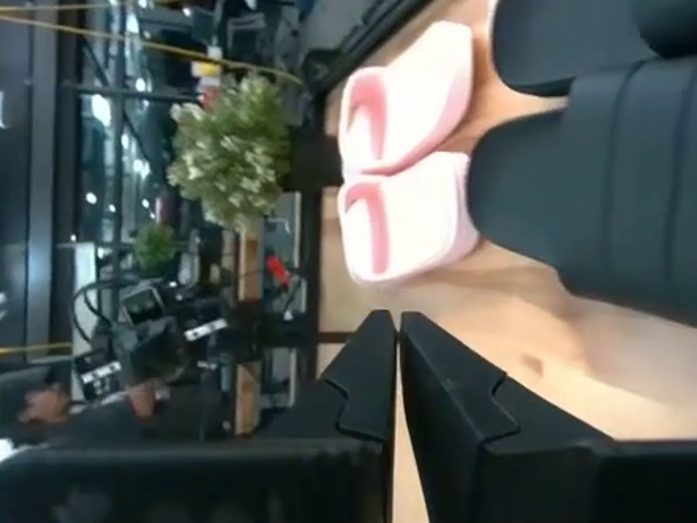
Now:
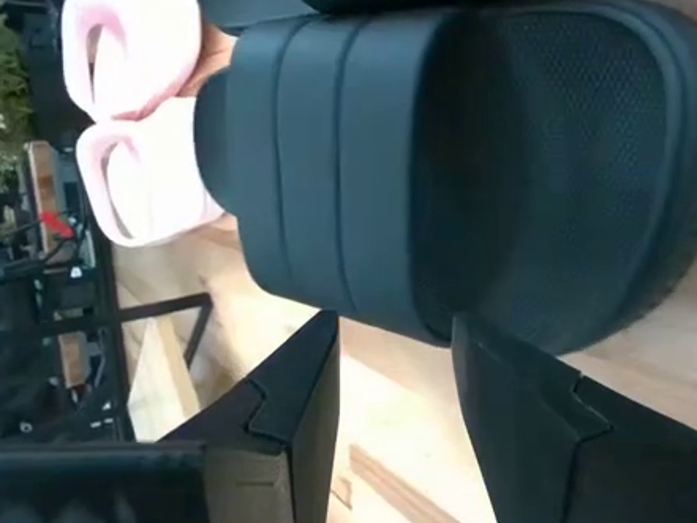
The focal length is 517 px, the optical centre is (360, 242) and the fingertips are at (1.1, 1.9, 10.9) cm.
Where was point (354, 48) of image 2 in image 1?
out of view
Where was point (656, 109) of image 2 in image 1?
out of view
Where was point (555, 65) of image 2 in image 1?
out of view
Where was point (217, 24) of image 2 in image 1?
[509, 83]
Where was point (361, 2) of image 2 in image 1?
out of view
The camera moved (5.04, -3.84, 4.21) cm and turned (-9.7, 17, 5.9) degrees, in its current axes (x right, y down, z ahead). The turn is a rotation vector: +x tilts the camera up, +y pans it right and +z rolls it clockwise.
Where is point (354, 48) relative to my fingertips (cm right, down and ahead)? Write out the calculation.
Same point in image 1: out of view, so can't triangulate
Depth by eye ~ 12.6 cm
Right of the camera = (x - centre x) * depth / focal length = (354 - 360) * 12.6 / 517 = -0.1 cm
Down from the camera = (y - centre y) * depth / focal length = (48 - 242) * 12.6 / 517 = -4.7 cm
From the fingertips = (right, down, depth) - fingertips = (-0.1, -4.7, 12.6) - (1.1, 1.9, 10.9) = (-1.2, -6.6, 1.7) cm
Between the fingers? no
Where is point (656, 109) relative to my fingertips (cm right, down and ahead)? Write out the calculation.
Same point in image 1: out of view, so can't triangulate
Depth by eye ~ 10.6 cm
Right of the camera ~ 6.2 cm
Down from the camera ~ -2.8 cm
From the fingertips = (right, down, depth) - fingertips = (6.2, -2.8, 10.6) - (1.1, 1.9, 10.9) = (5.1, -4.7, -0.3) cm
Between the fingers? no
